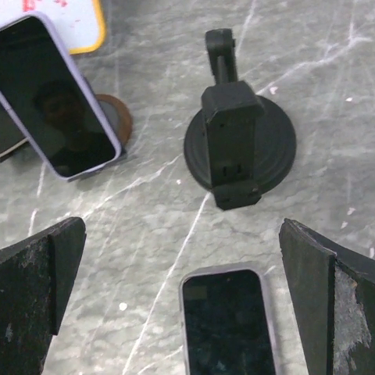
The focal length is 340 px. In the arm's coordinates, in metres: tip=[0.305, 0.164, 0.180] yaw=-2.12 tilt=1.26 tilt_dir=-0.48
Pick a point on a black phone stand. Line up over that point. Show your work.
Black phone stand: at (238, 140)
Going straight down, the gripper lands at: (227, 275)
Gap right in the picture ≈ 0.025 m
Gap up in the picture ≈ 0.055 m
Picture right, in the arm's axes = (cos(yaw), sin(yaw)) = (cos(-2.12), sin(-2.12)) = (-0.522, -0.853)
Picture up, in the arm's axes = (-sin(yaw), cos(yaw)) = (0.853, -0.522)
Move = gap right · picture right + gap up · picture up = 0.025 · (-0.522, -0.853) + 0.055 · (0.853, -0.522) = (0.034, -0.050) m
Goal = tip + move = (0.305, 0.164) + (0.034, -0.050) = (0.339, 0.114) m
Length of the move = √(0.034² + (-0.050)²) = 0.060 m
Lined up before the move (within 0.02 m)? 0.060 ≥ 0.02, so no
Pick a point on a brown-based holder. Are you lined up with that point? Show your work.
Brown-based holder: at (119, 117)
Going straight down, the gripper lands at: (227, 275)
Gap right in the picture ≈ -0.114 m
Gap up in the picture ≈ 0.175 m
Picture right, in the arm's axes = (cos(yaw), sin(yaw)) = (cos(-2.12), sin(-2.12)) = (-0.522, -0.853)
Picture up, in the arm's axes = (-sin(yaw), cos(yaw)) = (0.853, -0.522)
Move = gap right · picture right + gap up · picture up = -0.114 · (-0.522, -0.853) + 0.175 · (0.853, -0.522) = (0.209, 0.006) m
Goal = tip + move = (0.305, 0.164) + (0.209, 0.006) = (0.514, 0.170) m
Length of the move = √(0.209² + 0.006²) = 0.209 m
Lined up (within 0.02 m)? 0.209 ≥ 0.02, so no
